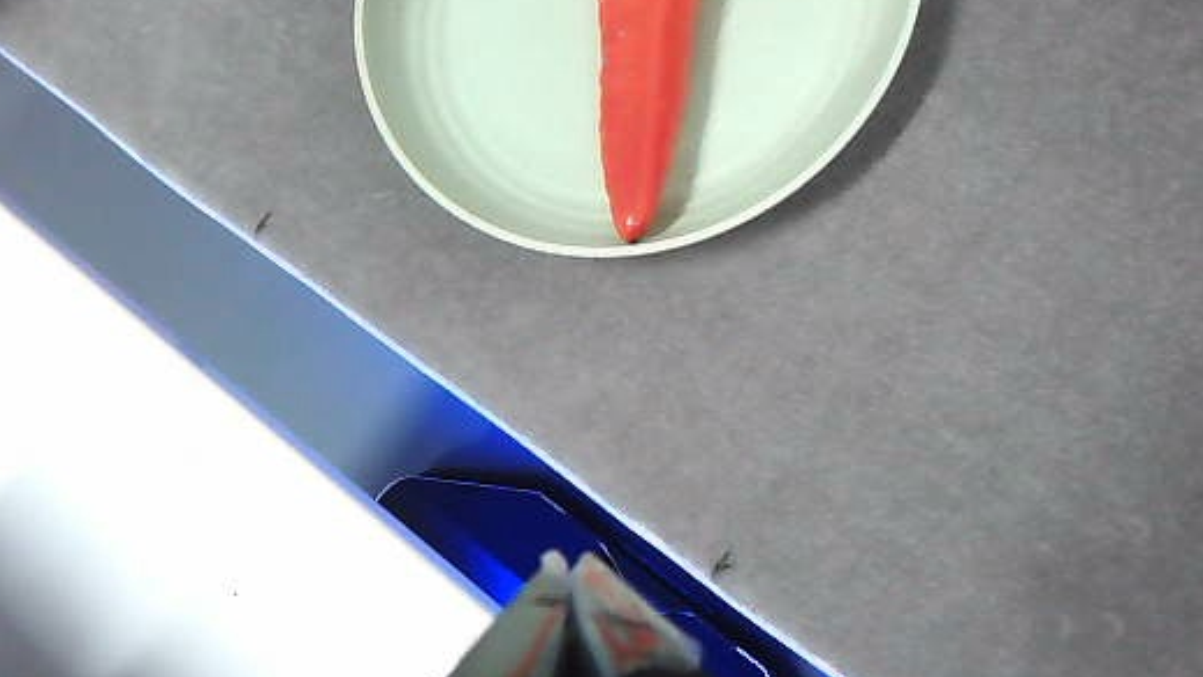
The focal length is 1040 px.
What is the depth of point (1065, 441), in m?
0.320
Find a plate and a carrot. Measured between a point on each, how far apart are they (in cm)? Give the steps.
Plate: at (487, 45), depth: about 39.2 cm
Carrot: at (652, 24), depth: about 34.4 cm
Gap in the image plane: about 5.9 cm
Depth gap = 39.2 - 34.4 = 4.8 cm
Distance = sqrt(gap in the image plane^2 + depth gap^2) = sqrt(5.9^2 + 4.8^2) = 7.6 cm
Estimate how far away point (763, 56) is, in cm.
36.5
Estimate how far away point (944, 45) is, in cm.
35.4
